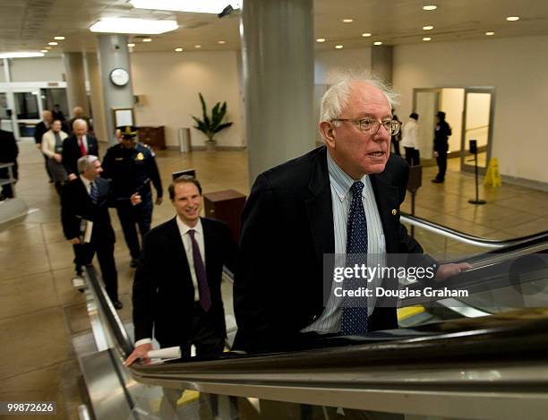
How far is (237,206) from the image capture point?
267 inches

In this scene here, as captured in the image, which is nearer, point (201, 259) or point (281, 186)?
point (281, 186)

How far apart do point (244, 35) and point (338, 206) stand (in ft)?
11.5

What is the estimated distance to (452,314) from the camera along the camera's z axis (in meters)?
3.20

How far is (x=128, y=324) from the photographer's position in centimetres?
520

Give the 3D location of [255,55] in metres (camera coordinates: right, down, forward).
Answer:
(-0.19, -1.57, 4.80)

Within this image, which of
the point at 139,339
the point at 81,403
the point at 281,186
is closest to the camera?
the point at 281,186

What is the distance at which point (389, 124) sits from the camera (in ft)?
5.94

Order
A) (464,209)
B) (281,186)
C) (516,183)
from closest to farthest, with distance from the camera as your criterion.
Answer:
(281,186), (464,209), (516,183)

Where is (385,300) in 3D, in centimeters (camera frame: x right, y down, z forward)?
(48, 39, 203)

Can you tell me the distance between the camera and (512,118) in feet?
40.5

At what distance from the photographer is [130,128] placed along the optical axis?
6.26 m

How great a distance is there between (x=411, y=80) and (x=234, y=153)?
7.05m

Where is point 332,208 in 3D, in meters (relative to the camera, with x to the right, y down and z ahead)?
(0.23, -0.01, 1.87)

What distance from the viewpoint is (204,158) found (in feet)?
57.0

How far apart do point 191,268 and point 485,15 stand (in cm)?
782

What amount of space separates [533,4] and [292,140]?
506 cm

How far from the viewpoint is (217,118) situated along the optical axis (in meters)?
18.7

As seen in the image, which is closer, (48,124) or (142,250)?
(142,250)

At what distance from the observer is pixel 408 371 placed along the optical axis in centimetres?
88

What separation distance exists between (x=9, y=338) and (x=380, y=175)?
4649mm

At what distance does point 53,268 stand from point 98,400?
4.04m

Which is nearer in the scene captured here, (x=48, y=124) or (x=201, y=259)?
(x=201, y=259)
